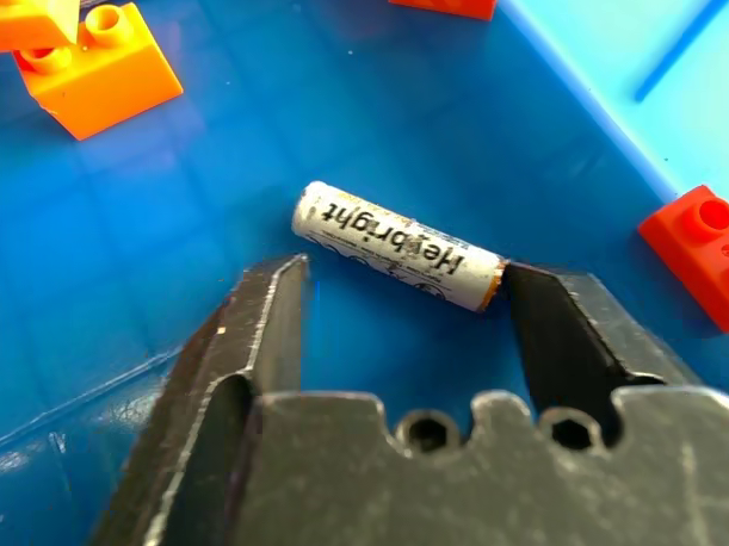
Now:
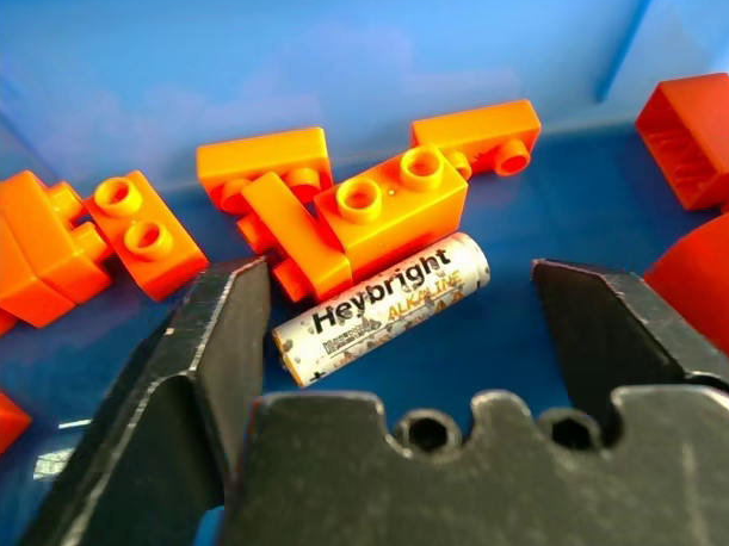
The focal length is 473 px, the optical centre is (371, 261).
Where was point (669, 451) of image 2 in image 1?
on the gripper
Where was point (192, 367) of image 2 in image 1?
on the gripper
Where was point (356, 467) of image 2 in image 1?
on the gripper
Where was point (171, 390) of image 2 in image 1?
on the gripper
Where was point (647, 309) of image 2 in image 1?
on the gripper
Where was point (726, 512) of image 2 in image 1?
on the gripper
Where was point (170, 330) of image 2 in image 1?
on the gripper
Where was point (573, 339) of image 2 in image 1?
on the gripper
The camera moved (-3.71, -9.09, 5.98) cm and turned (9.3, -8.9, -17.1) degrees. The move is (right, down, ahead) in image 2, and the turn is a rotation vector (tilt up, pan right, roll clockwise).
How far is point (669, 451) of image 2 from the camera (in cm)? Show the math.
In image 1: it moves with the camera, so can't triangulate
Estimated depth ≈ 5.2 cm
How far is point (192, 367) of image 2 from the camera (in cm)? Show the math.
In image 1: it moves with the camera, so can't triangulate
Estimated depth ≈ 6.2 cm
